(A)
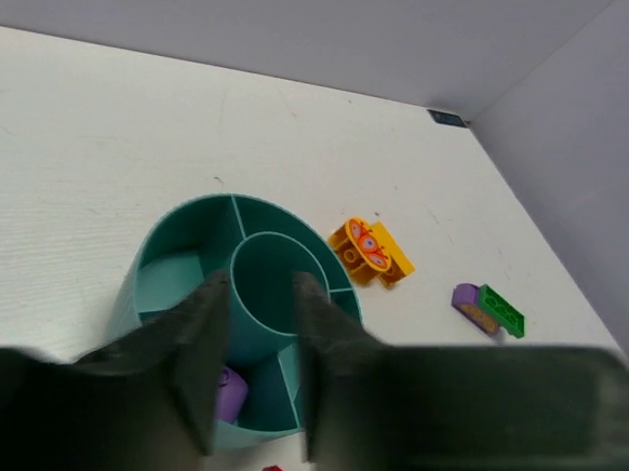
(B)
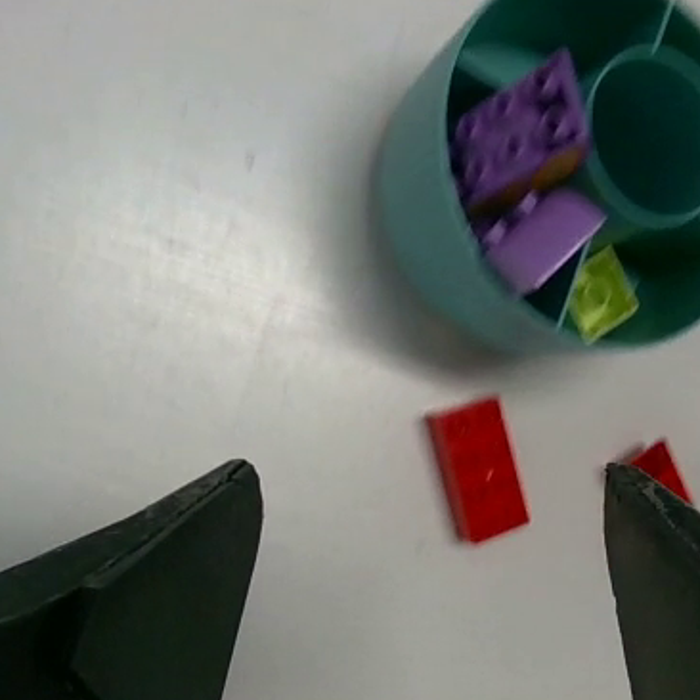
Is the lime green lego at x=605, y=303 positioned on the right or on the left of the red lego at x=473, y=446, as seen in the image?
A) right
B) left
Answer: A
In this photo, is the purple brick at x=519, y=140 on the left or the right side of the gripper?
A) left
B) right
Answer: B
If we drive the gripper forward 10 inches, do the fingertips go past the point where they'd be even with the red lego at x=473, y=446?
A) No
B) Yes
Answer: B
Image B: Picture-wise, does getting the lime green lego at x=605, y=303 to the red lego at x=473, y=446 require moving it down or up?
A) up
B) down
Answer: B
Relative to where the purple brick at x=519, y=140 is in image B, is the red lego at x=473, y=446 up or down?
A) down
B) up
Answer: A
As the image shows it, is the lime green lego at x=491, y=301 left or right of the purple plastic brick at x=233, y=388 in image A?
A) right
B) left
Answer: A
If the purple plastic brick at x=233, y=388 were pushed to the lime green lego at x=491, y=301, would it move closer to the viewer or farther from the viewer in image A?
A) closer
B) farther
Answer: B
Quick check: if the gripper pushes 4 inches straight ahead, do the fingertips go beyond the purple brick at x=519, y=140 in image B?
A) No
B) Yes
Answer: A
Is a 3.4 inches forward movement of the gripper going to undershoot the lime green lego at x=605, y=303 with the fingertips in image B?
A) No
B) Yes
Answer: B
